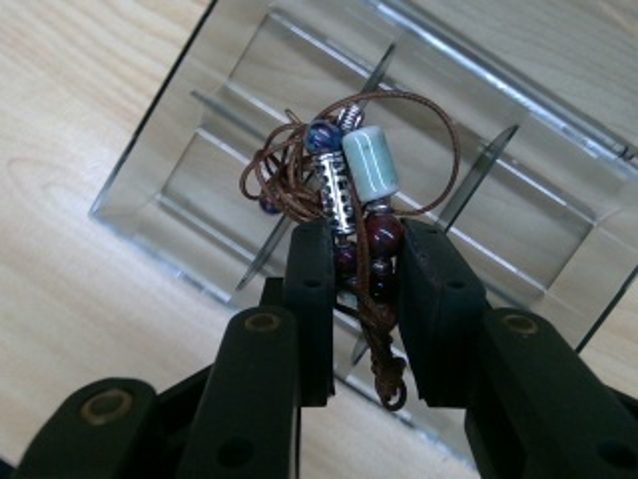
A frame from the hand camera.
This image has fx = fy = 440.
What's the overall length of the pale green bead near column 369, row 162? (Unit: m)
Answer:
It measures roughly 0.016 m.
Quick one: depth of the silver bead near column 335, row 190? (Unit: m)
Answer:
Roughly 0.100 m from the viewpoint.
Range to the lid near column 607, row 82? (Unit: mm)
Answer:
Around 192 mm.
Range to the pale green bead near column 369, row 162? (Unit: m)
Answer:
About 0.097 m.
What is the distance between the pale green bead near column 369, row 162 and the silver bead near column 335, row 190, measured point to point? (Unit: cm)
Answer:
Around 1.0 cm.
